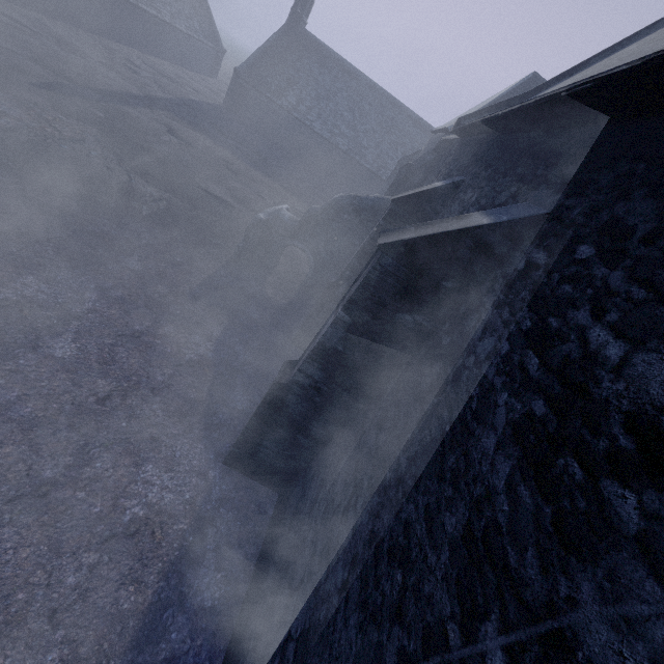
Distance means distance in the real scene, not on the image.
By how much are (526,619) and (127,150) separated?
17.0 metres

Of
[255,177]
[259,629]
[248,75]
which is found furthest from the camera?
[248,75]

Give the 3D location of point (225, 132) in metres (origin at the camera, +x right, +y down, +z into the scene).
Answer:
(-7.71, -14.48, 24.08)

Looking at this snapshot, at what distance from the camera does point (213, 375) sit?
7348 millimetres

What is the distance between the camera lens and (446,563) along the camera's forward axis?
6.52ft

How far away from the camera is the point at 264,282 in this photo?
11.4 metres

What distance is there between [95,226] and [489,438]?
10.5 m

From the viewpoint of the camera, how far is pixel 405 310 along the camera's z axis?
3936 millimetres

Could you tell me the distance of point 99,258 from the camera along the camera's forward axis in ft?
26.5

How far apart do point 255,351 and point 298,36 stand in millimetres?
37119

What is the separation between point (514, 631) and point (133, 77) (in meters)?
30.1

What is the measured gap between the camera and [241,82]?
29609 millimetres

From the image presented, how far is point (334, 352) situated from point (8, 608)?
4508 millimetres

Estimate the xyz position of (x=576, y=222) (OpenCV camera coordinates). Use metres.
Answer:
(2.01, -0.90, 2.73)

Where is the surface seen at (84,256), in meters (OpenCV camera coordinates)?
(-5.85, -1.78, 7.86)

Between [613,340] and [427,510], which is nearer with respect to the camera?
[613,340]

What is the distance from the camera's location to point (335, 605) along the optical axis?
2730mm

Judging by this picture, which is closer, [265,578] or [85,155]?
[265,578]

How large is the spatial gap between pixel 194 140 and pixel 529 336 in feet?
71.1

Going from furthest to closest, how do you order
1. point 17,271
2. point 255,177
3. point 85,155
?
point 255,177 → point 85,155 → point 17,271

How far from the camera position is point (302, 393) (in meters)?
4.88

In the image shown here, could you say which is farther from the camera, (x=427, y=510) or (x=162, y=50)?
(x=162, y=50)

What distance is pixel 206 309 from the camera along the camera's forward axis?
883 cm
